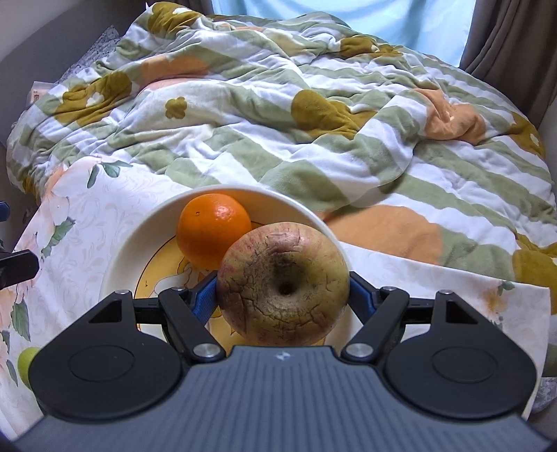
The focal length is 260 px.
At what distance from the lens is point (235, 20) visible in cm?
87.5

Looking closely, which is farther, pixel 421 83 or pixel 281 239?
pixel 421 83

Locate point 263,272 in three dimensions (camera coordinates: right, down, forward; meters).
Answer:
(-0.008, 0.025, 0.109)

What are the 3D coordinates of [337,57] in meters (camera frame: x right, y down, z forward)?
(0.188, -0.524, 0.740)

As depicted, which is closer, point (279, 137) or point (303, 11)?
point (279, 137)

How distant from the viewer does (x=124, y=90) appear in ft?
2.265

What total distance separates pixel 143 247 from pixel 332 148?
35.2 centimetres

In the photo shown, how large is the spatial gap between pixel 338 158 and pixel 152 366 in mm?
409

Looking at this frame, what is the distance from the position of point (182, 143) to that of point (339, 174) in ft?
1.195

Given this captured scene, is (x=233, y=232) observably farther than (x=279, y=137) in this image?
No

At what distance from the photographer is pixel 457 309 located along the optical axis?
0.072 metres

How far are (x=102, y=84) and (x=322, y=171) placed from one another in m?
0.844

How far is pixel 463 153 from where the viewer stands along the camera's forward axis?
506 mm

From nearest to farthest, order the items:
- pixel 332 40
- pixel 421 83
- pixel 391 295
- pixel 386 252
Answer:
pixel 391 295, pixel 386 252, pixel 421 83, pixel 332 40

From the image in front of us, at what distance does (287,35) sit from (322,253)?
85.2 cm

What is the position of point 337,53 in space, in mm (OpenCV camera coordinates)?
(187, -540, 737)

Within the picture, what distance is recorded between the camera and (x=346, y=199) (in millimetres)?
411

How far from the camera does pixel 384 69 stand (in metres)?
0.650

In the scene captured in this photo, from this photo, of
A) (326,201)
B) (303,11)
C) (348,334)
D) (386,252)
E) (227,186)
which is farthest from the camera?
(303,11)

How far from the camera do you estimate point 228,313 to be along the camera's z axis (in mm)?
111

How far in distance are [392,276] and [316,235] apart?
0.127 m

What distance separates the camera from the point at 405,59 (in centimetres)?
66.7

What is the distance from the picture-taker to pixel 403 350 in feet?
0.174
